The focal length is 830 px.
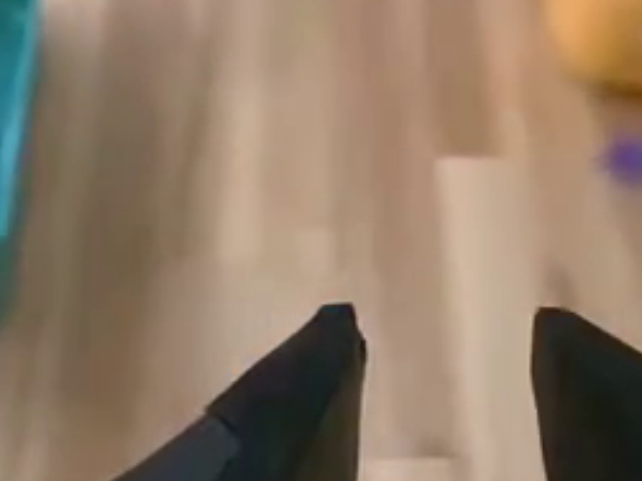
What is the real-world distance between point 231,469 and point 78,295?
0.308 m

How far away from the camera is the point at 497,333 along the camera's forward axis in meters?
0.369

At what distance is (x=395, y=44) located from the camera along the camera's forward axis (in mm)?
434

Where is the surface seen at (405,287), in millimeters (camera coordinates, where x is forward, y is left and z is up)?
(374, -39, -21)

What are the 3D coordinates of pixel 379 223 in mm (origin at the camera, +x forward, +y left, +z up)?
(387, -28, 8)

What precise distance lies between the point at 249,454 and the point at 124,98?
35.7cm

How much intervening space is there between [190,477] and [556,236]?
35.2cm

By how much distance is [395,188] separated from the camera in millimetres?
396

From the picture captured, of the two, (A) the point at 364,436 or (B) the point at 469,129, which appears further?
(B) the point at 469,129

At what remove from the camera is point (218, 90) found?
410 mm

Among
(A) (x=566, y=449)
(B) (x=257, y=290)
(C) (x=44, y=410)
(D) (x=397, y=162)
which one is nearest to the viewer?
(A) (x=566, y=449)

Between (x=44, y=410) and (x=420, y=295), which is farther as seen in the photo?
(x=420, y=295)

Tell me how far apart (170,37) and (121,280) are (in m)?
0.133

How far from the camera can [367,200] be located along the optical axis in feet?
1.285

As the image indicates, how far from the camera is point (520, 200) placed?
0.399 meters

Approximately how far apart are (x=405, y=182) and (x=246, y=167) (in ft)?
0.249

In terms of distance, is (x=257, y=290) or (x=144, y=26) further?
(x=144, y=26)

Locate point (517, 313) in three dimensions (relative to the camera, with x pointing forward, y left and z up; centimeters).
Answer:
(37.3, -9.0, -3.3)

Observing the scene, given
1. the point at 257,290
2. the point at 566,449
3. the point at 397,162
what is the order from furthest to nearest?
the point at 397,162 > the point at 257,290 > the point at 566,449

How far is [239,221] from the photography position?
381 millimetres

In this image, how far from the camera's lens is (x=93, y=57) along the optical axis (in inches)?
16.22

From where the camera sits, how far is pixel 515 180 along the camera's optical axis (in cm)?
40.5

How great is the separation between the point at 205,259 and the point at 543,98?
196 mm
